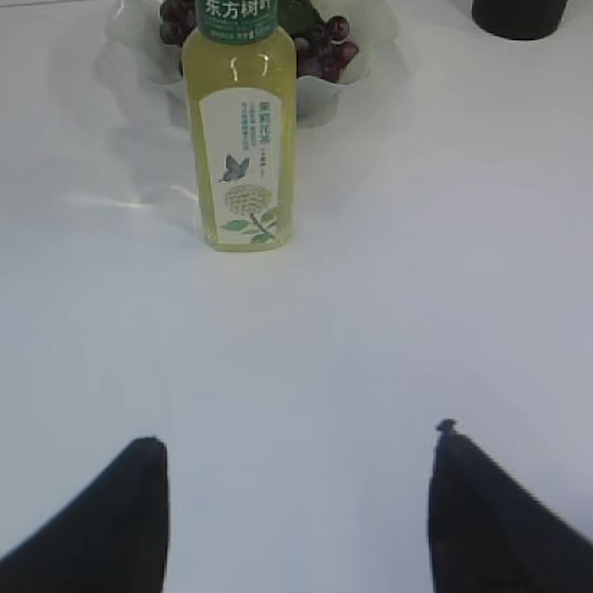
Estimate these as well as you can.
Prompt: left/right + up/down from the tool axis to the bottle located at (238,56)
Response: left by 1 in / up by 2 in

